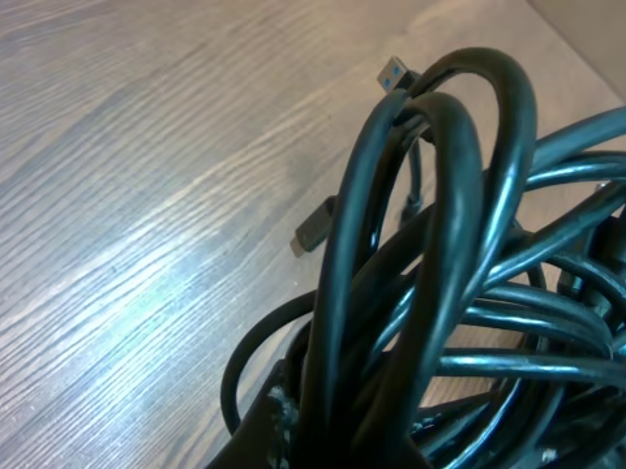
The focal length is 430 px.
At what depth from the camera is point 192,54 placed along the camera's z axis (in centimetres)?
46.5

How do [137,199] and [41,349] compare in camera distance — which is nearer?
[41,349]

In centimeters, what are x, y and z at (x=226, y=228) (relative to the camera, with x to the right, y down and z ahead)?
(-8.3, -0.6, 41.5)

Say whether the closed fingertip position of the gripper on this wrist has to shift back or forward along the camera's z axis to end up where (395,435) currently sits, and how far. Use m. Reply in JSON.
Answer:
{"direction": "back", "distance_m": 0.033}

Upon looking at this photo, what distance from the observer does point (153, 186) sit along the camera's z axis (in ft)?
1.337

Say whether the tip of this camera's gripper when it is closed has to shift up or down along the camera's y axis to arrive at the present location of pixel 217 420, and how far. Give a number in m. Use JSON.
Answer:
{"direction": "down", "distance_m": 0.123}

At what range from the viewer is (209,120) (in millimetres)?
445

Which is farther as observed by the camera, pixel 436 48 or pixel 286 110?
pixel 436 48

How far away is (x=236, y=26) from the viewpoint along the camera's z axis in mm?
493

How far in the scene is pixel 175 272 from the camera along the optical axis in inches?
15.30

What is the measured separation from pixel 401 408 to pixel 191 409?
1.111ft

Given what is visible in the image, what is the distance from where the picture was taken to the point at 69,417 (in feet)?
1.094

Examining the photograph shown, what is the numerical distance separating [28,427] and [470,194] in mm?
385

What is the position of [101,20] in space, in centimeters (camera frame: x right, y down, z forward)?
(-21.9, -22.3, 44.6)

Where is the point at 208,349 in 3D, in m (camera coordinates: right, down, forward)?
(-0.092, 0.101, 0.376)

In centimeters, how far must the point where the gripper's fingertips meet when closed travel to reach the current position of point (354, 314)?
2.5

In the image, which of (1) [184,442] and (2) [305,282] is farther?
(2) [305,282]

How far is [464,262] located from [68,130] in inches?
17.09

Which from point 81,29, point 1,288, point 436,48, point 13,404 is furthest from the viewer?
point 436,48

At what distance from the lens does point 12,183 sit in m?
0.374

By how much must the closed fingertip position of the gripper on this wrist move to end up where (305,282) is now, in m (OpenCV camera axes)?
(-0.010, 0.013, 0.325)

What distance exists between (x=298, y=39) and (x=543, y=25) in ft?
1.423

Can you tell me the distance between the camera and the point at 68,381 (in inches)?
13.42

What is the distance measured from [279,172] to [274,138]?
40mm

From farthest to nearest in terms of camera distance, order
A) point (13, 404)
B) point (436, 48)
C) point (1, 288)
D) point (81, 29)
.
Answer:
point (436, 48)
point (81, 29)
point (1, 288)
point (13, 404)

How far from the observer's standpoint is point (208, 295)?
39.1 centimetres

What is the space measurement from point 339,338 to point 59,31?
489 mm
